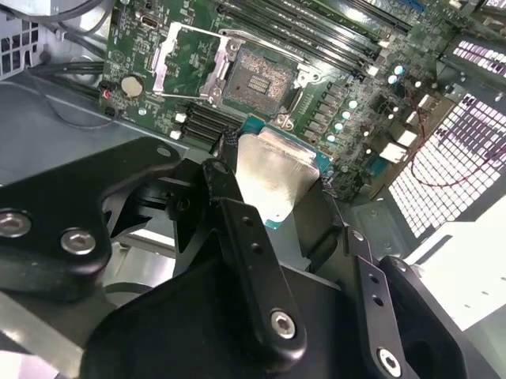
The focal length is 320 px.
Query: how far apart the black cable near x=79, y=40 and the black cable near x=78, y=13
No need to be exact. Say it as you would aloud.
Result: Nine centimetres
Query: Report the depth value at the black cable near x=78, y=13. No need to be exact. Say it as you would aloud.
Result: Twenty-two centimetres
